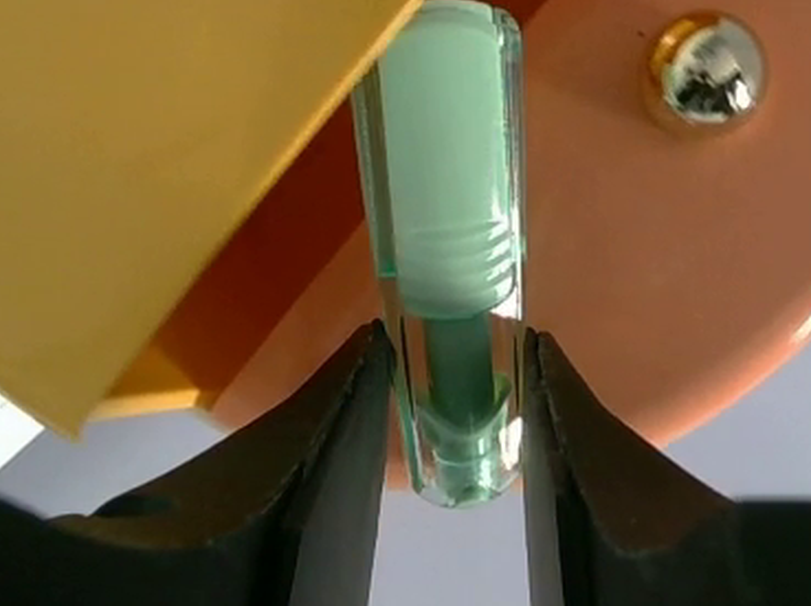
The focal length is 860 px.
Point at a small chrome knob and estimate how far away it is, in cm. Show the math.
Pixel: (704, 84)
Endpoints: (649, 70), (765, 70)
Size in pixels = 765 − 649 = 116 px
True size ≈ 2.1 cm
Depth = focal length × true size / size in pixels = 860 × 2.1 / 116 = 15.6 cm
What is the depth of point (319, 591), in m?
0.084
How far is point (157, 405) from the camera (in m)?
0.156
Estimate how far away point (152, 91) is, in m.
0.129
